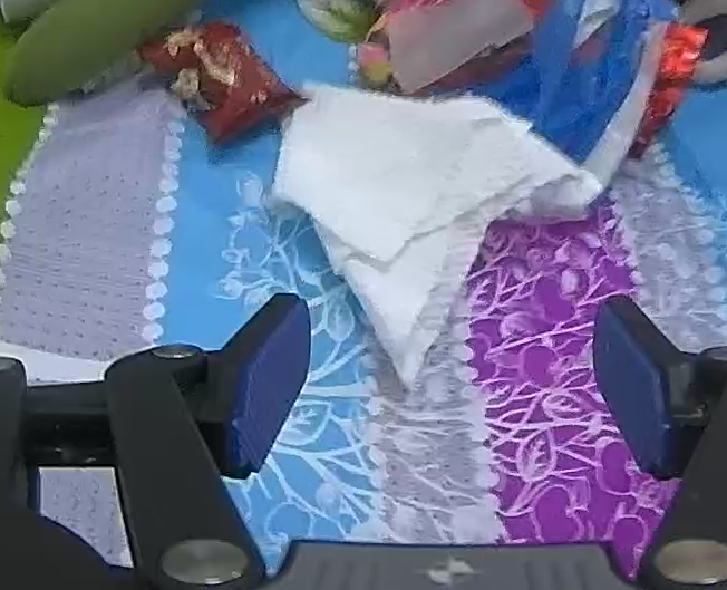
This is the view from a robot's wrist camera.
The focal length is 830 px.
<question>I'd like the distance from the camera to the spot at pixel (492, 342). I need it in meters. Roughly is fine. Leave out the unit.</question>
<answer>0.32</answer>
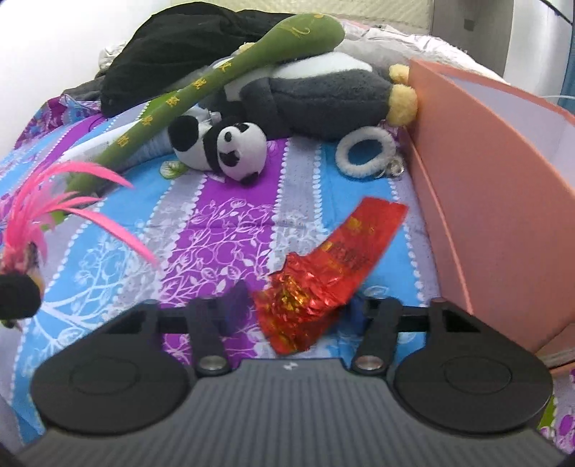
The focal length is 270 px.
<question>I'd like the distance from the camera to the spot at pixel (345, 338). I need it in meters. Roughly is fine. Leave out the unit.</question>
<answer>0.13</answer>
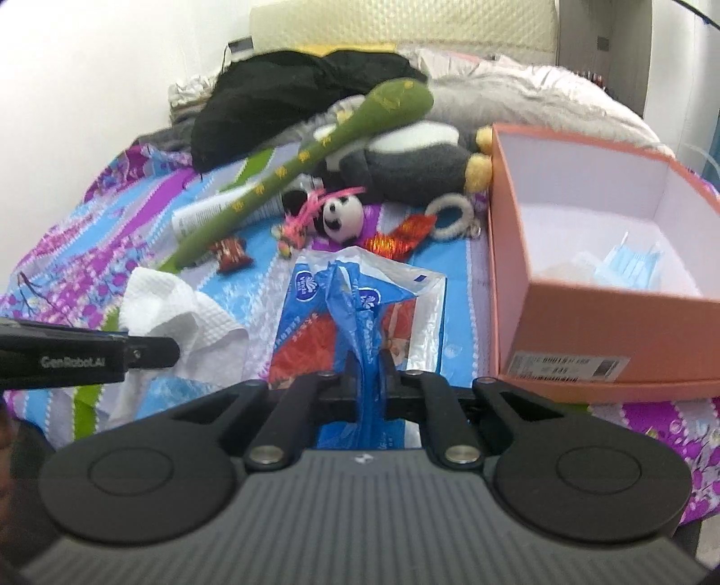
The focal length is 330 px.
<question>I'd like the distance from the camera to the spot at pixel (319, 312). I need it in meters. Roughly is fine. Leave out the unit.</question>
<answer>0.17</answer>
